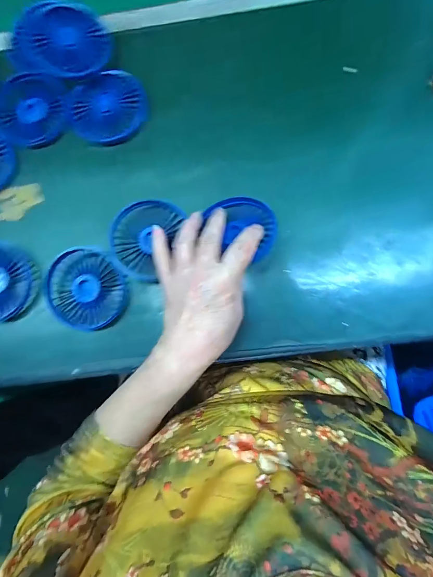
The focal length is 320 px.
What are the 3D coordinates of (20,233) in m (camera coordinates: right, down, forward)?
(-0.228, -0.064, 0.367)

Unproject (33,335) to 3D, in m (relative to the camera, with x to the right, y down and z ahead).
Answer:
(-0.208, 0.053, 0.359)

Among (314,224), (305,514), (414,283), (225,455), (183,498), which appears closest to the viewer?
(305,514)

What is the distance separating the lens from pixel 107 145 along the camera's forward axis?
37.5cm

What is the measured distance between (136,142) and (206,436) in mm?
329

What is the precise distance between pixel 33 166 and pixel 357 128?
37.7cm

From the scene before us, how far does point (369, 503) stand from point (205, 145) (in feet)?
1.232

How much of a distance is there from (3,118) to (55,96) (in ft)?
0.219

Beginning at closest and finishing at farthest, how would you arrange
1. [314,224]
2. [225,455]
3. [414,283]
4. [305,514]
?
[305,514] < [225,455] < [414,283] < [314,224]

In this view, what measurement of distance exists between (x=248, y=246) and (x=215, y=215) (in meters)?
0.061

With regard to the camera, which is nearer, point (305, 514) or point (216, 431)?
point (305, 514)

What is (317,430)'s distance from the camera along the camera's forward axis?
24.8 centimetres

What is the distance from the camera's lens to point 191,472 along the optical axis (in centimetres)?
22.7

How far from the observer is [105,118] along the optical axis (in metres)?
0.357

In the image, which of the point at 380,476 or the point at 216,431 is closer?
the point at 380,476

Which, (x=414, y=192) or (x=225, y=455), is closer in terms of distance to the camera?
(x=225, y=455)

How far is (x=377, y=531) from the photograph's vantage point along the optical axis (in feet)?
0.604

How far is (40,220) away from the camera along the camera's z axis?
0.372 m

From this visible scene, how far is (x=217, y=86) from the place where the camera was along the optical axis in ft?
1.236

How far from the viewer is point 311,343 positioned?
33.6 cm

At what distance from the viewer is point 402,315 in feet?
1.054

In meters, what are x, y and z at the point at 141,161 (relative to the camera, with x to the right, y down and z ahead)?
(-0.090, -0.152, 0.378)

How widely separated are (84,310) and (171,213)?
0.472ft
